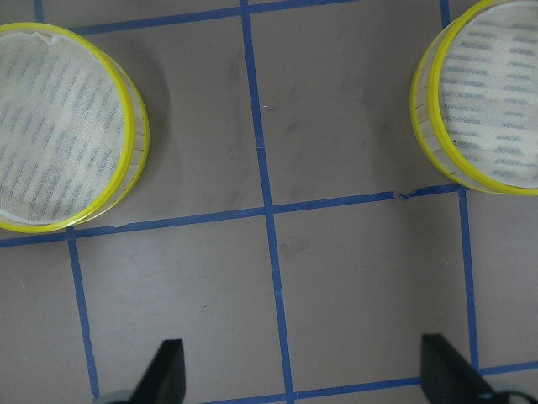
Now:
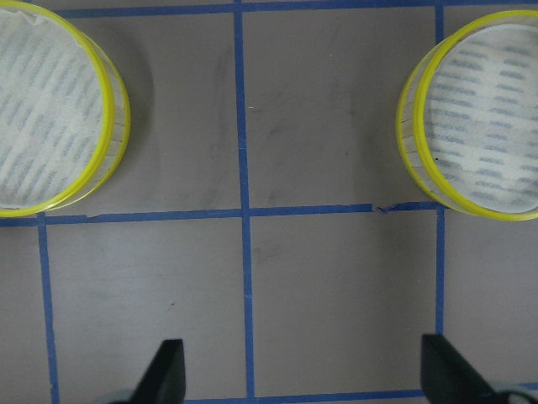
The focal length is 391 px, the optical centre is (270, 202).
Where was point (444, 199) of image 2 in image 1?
[465, 179]
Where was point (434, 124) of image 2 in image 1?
[448, 106]
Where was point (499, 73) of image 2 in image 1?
[509, 51]
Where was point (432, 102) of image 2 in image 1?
[445, 85]
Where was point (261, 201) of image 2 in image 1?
[284, 198]
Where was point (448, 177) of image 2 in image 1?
[468, 157]
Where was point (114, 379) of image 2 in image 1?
hidden
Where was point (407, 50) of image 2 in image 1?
[415, 37]
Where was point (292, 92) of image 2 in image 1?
[305, 87]
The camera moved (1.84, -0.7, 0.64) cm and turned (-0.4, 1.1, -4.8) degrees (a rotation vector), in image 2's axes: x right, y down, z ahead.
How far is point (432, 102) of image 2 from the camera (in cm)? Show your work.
Match in image 1: (445, 85)
Lens distortion: small
With the camera's turn undone = (445, 85) rotated by (0.4, -1.1, 4.8) degrees = (446, 98)
Disparity in x = 446 - 432 = 14 px
Pixels from centre = 446 - 270 = 176 px
Depth = (focal length × move right - pixels from centre × move ahead) / disparity = (391 × 1.84 - 176 × 0.64) / 14 = (719.44 - 112.64) / 14 = 606.8 / 14 = 43.3 cm
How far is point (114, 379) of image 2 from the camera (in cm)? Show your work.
Match in image 1: hidden, so can't triangulate
Depth by eye ≈ 48.8 cm
